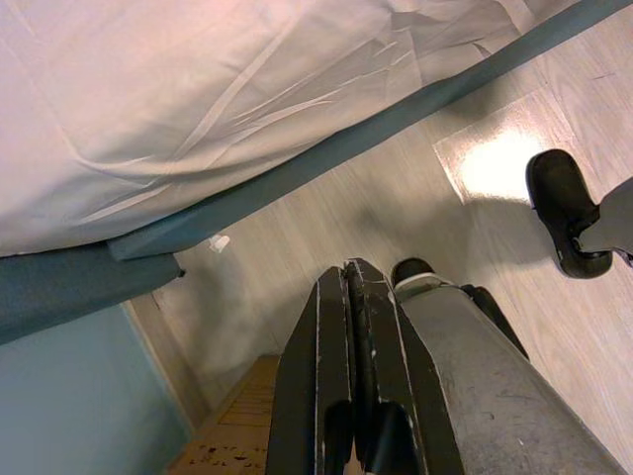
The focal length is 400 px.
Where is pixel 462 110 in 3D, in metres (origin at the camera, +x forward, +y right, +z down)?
(0.629, 0.216, -0.188)

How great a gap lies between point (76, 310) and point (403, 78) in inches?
18.61

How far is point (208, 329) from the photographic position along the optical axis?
72.9 cm

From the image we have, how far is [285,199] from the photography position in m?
0.693

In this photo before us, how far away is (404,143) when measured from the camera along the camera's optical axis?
0.648 metres

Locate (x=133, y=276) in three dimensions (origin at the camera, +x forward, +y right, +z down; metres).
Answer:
(0.598, -0.287, 0.069)

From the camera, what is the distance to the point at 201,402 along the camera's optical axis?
0.727 metres

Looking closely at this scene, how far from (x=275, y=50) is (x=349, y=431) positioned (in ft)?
0.914

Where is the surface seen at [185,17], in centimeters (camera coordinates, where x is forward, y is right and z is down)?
(27.7, -9.6, -14.8)

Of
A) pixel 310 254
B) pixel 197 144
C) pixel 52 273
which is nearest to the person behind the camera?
pixel 197 144

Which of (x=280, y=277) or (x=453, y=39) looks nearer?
(x=453, y=39)

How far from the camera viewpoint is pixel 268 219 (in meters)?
0.699

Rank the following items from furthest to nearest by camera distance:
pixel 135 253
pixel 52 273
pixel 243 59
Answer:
1. pixel 135 253
2. pixel 52 273
3. pixel 243 59

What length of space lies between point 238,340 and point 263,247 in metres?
0.176

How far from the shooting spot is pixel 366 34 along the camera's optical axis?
0.997ft

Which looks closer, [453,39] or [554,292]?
[453,39]

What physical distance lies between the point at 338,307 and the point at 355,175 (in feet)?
1.950

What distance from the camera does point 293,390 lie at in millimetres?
67

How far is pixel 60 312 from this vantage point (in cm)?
47.0

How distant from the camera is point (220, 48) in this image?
28.2 cm

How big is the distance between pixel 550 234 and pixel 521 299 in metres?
0.109

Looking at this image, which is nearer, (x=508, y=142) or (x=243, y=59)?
(x=243, y=59)

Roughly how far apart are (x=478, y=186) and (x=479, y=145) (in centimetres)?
6.3
